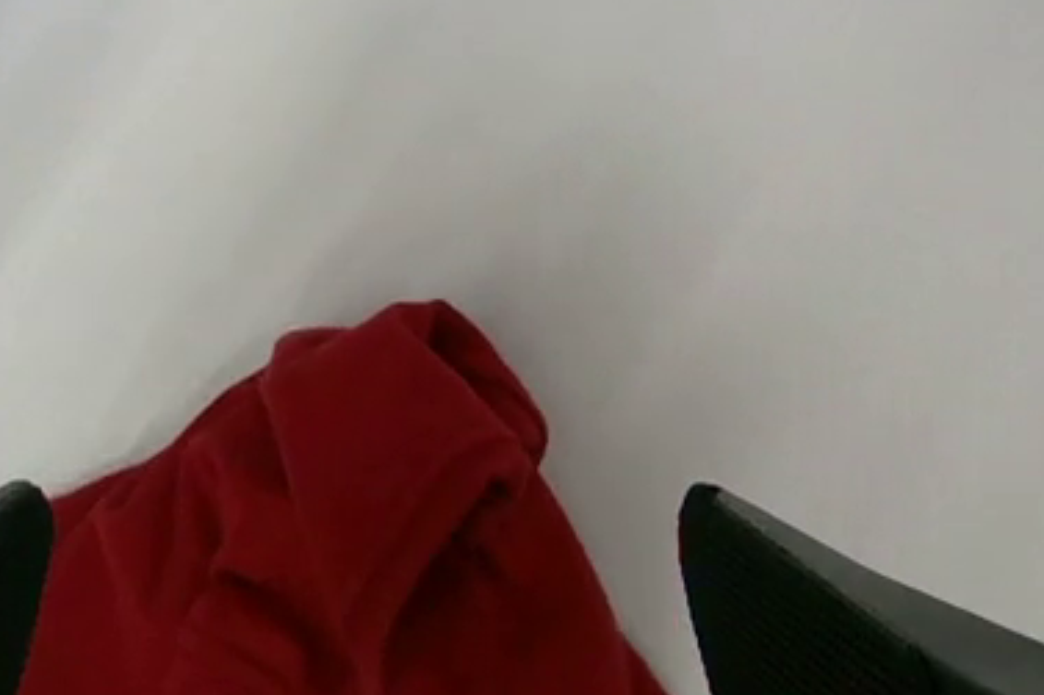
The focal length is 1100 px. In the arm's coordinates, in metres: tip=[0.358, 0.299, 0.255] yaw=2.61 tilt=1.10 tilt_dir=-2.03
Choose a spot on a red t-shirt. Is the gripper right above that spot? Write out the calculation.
Red t-shirt: pixel (350, 671)
Where the gripper would land: (440, 531)
Offset right in the picture ≈ -0.026 m
Offset up in the picture ≈ -0.036 m
Picture right, in the arm's axes = (cos(yaw), sin(yaw)) = (cos(2.61), sin(2.61)) = (-0.862, 0.507)
Picture up, in the arm's axes = (-sin(yaw), cos(yaw)) = (-0.507, -0.862)
Move = offset right · picture right + offset up · picture up = -0.026 · (-0.862, 0.507) + (-0.036) · (-0.507, -0.862) = (0.041, 0.018) m
New position = tip + move = (0.358, 0.299) + (0.041, 0.018) = (0.399, 0.317) m
Distance to move = √(0.041² + 0.018²) = 0.045 m
Lined up (within 0.02 m)? 0.045 ≥ 0.02, so no
